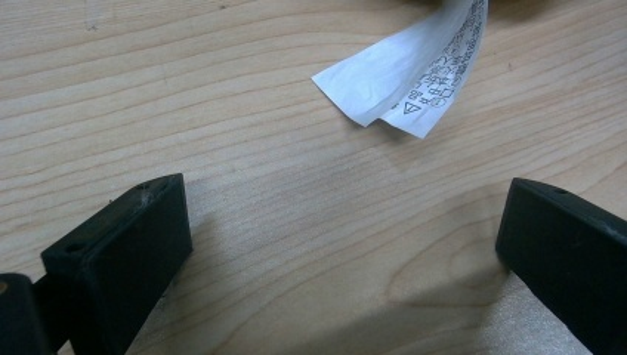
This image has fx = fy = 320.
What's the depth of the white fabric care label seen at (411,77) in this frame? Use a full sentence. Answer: The distance from the camera to the white fabric care label seen at (411,77) is 114 mm.
